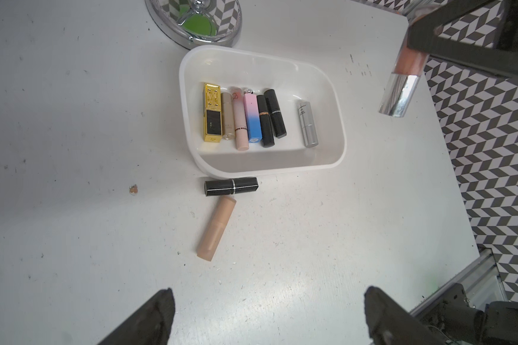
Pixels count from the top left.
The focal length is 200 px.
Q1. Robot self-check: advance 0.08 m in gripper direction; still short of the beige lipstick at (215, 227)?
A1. yes

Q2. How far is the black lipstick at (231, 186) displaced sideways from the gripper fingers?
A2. left 4.0 cm

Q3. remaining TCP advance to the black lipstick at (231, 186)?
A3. 19.1 cm

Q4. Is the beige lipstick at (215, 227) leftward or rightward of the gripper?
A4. left

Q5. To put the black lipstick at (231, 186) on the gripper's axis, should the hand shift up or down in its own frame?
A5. down

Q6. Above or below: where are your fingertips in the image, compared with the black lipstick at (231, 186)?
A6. below

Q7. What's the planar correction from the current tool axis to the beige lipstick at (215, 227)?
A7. left 6.1 cm; down 9.4 cm

